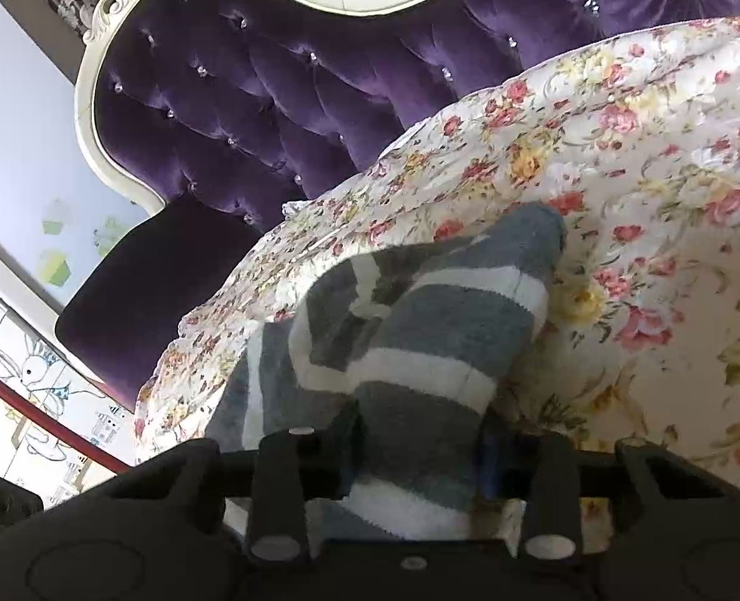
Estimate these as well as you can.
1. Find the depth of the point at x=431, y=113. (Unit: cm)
51.6 cm.
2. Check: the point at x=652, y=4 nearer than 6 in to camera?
No.
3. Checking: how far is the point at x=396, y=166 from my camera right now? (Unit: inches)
19.3 in.
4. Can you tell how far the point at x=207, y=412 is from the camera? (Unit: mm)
398 mm.
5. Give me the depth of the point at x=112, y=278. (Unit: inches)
26.2 in.
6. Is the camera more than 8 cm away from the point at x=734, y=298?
Yes.
